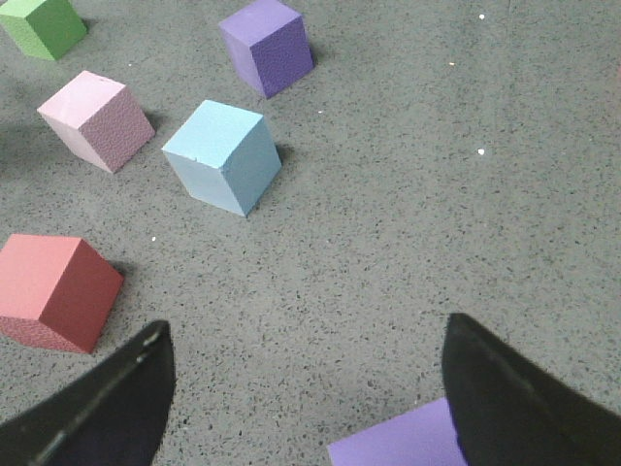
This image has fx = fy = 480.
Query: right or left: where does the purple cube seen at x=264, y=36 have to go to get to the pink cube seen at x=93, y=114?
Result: left
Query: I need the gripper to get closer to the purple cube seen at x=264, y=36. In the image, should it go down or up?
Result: up
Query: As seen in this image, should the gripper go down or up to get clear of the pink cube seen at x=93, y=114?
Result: down
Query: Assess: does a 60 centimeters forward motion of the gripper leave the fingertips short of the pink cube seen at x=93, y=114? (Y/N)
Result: N
